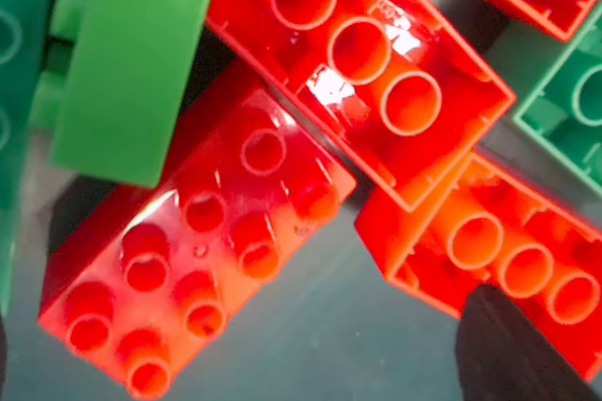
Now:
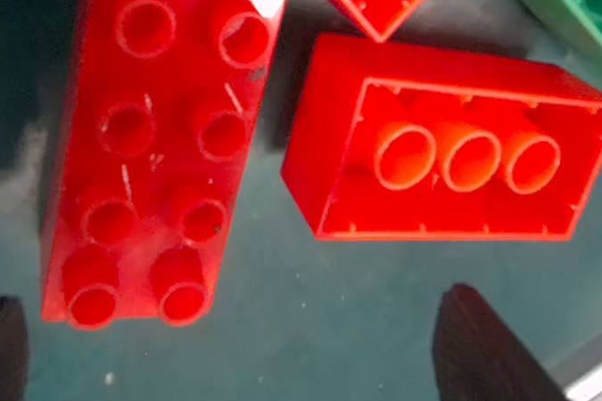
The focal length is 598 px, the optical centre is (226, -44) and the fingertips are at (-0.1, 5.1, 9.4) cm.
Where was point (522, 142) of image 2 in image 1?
[561, 276]
